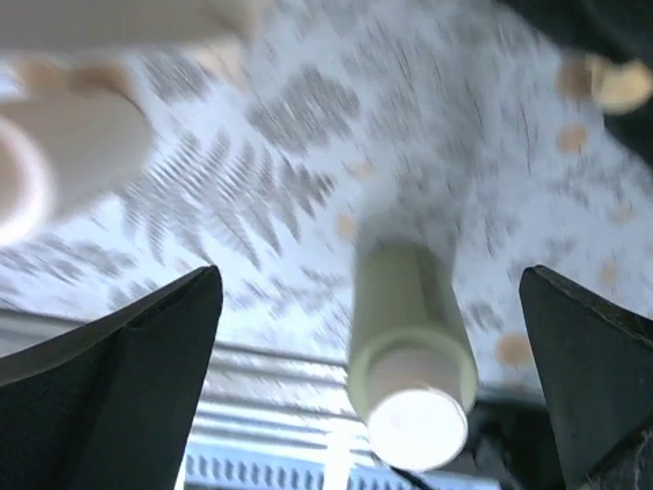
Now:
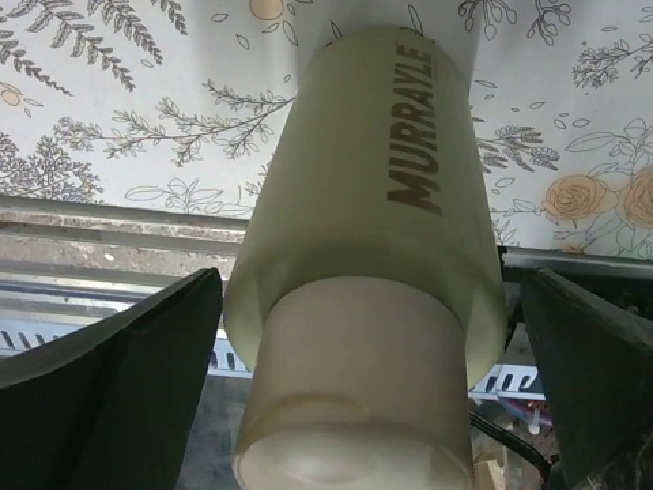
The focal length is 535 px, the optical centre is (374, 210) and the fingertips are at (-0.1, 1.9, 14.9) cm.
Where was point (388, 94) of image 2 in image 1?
[417, 271]
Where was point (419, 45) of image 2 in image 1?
[427, 253]
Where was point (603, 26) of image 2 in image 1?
[521, 250]
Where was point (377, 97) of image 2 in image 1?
[412, 271]
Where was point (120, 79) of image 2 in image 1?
[251, 261]
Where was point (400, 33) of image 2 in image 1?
[416, 247]
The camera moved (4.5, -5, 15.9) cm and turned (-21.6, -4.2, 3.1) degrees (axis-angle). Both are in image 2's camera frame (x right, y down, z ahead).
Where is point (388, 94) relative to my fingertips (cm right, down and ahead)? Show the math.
Same point in image 1: (417, 271)
Lens distortion: small
Corrected for the turn = (417, 271) rotated by (21.6, 4.2, -3.1) degrees = (457, 62)
Parallax in x = 457 − 388 = 69 px
Pixels from centre = 457 − 374 = 83 px
Depth = (focal length × move right − pixels from centre × move ahead) / parallax = (535 × 4.5 − 83 × 15.9) / 69 = (2407.5 − 1319.7) / 69 = 1087.8 / 69 = 15.8 cm
Right of the camera = (x − centre x) × depth / focal length = (388 − 374) × 15.8 / 535 = 0.4 cm
Down from the camera = (y − centre y) × depth / focal length = (94 − 210) × 15.8 / 535 = -3.4 cm
Offset = (right, down, depth) − fingertips = (0.4, -3.4, 15.8) − (-0.1, 1.9, 14.9) = (0.5, -5.3, 0.9) cm
Between the fingers? no
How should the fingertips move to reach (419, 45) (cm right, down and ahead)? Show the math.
Same point in image 1: (427, 253)
Lens distortion: small
Corrected for the turn = (427, 253) rotated by (21.6, 4.2, -3.1) degrees = (467, 41)
Parallax in x = 467 − 419 = 48 px
Pixels from centre = 467 − 374 = 93 px
Depth = (focal length × move right − pixels from centre × move ahead) / parallax = (535 × 4.5 − 93 × 15.9) / 48 = (2407.5 − 1478.7) / 48 = 928.8 / 48 = 19.3 cm
Right of the camera = (x − centre x) × depth / focal length = (419 − 374) × 19.3 / 535 = 1.6 cm
Down from the camera = (y − centre y) × depth / focal length = (45 − 210) × 19.3 / 535 = -6.0 cm
Offset = (right, down, depth) − fingertips = (1.6, -6.0, 19.3) − (-0.1, 1.9, 14.9) = (1.7, -7.9, 4.4) cm
Between the fingers? no
